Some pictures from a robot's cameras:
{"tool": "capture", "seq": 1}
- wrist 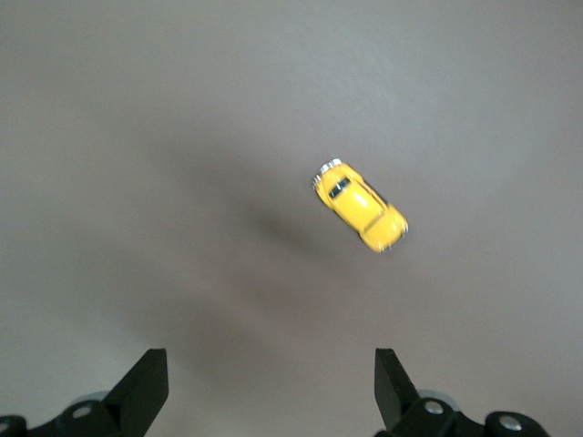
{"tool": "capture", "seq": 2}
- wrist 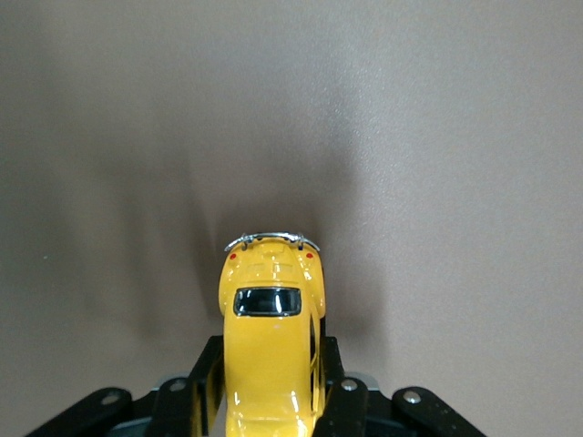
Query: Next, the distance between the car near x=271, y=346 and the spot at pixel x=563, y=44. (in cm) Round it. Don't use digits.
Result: Sixteen centimetres
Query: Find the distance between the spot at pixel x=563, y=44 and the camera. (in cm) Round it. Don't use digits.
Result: Fourteen centimetres
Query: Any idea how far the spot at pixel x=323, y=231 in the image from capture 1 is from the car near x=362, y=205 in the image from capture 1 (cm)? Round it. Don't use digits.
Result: Six centimetres
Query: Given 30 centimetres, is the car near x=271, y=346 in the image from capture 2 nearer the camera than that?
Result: Yes
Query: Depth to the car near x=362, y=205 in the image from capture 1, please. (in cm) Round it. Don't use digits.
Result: Thirty-five centimetres
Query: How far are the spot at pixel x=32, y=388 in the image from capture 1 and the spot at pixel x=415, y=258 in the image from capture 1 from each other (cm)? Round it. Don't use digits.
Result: Fifty-three centimetres
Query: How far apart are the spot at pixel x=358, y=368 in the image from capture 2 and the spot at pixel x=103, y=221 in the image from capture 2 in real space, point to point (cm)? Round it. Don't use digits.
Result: Thirteen centimetres
